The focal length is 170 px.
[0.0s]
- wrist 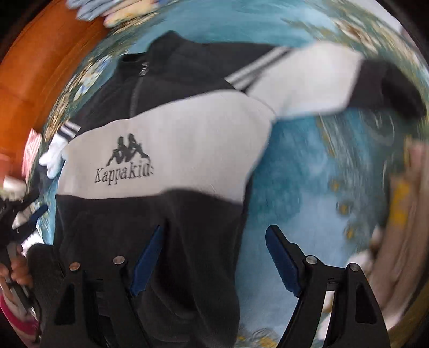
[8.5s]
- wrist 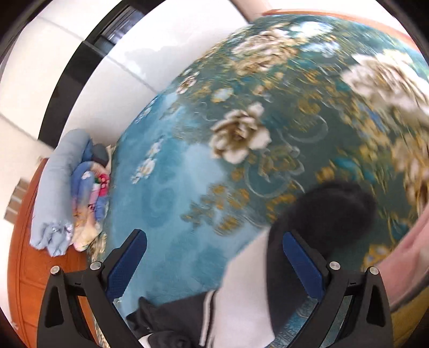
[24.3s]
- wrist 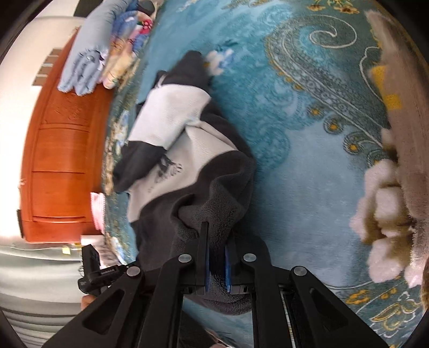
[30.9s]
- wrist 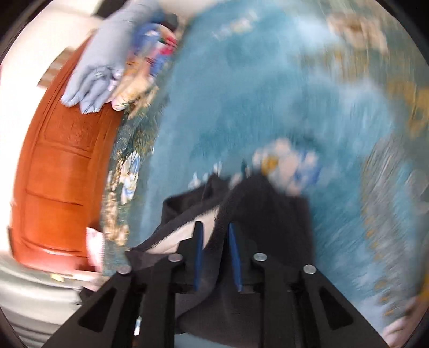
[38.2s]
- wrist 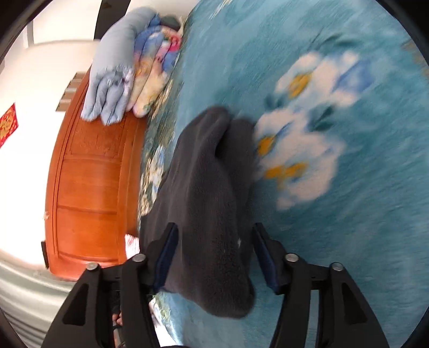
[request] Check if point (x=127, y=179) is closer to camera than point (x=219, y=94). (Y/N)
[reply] N
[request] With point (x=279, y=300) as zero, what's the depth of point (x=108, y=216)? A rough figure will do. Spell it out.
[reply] six hundred twenty-two millimetres
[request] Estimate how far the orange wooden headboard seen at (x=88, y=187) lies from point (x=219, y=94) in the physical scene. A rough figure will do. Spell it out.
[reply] eight hundred twenty-eight millimetres
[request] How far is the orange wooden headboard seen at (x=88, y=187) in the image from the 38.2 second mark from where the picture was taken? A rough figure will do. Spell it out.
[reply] six hundred ninety-three millimetres
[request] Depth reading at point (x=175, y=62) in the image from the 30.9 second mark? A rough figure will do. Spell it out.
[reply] five hundred sixty-nine millimetres
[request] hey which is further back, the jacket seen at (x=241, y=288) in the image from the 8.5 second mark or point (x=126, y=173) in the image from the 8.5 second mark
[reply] point (x=126, y=173) in the image from the 8.5 second mark
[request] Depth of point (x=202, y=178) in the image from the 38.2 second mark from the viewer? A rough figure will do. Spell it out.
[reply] one hundred fifty millimetres
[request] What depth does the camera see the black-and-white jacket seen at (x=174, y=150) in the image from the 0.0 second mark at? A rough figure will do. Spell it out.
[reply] one hundred eighty-one millimetres
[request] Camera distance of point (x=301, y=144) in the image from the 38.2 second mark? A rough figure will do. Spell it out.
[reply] one hundred twenty-one millimetres
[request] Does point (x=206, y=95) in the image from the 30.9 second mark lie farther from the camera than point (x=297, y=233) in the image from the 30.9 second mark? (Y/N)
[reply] Y
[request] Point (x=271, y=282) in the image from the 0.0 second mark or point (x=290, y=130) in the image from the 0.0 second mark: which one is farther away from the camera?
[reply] point (x=290, y=130) in the image from the 0.0 second mark
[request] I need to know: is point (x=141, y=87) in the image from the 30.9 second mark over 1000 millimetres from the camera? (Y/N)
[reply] N
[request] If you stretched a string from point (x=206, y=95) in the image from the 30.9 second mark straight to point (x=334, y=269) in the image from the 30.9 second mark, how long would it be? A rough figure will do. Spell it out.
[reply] four hundred twenty-one millimetres
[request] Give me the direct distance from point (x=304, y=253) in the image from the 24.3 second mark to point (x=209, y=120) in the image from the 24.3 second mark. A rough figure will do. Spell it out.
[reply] one hundred ninety-eight millimetres
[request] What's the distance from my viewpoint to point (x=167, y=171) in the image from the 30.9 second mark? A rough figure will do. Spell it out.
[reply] three hundred eighty-nine millimetres
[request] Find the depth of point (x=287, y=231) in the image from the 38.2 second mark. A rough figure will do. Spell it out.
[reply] one hundred twenty-four millimetres
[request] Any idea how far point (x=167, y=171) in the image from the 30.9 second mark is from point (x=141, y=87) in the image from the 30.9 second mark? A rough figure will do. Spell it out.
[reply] five hundred forty-five millimetres
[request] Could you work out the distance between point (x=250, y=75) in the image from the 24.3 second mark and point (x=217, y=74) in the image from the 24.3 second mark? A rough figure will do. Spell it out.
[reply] seventy-four millimetres
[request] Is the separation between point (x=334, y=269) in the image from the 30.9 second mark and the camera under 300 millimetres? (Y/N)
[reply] Y
